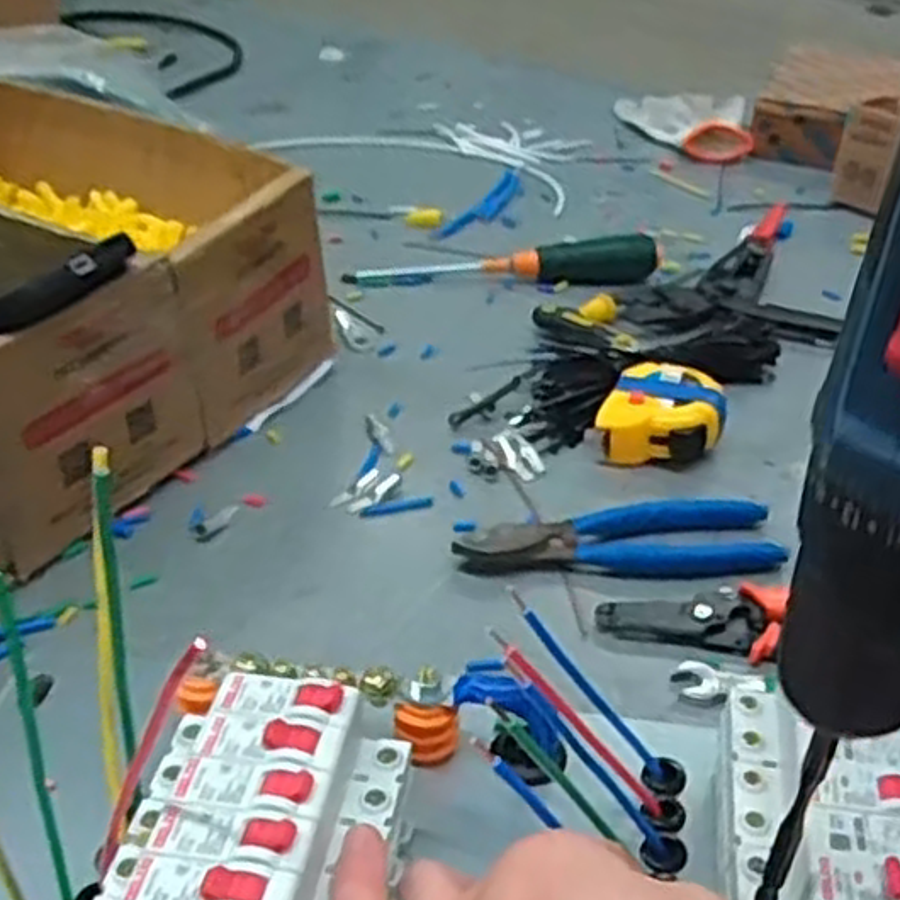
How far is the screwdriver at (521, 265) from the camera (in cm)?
80.4
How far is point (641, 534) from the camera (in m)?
0.546
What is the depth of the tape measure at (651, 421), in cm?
63.6
